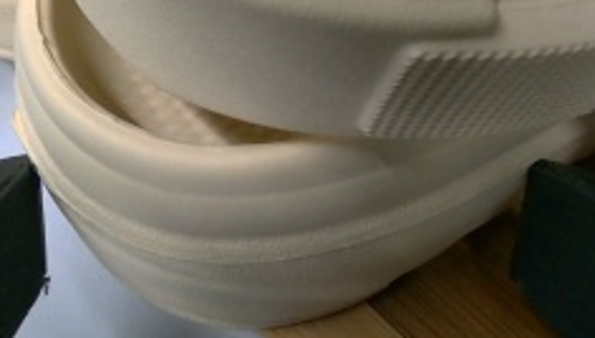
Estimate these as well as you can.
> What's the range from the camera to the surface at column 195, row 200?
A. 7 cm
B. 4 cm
A
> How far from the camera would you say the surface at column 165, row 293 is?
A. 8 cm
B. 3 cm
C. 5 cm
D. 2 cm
A
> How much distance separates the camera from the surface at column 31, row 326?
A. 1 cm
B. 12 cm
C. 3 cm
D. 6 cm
B
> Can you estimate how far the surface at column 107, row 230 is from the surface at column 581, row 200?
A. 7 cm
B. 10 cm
A
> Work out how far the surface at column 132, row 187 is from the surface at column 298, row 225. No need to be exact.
2 cm
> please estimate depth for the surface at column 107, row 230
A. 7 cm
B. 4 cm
A
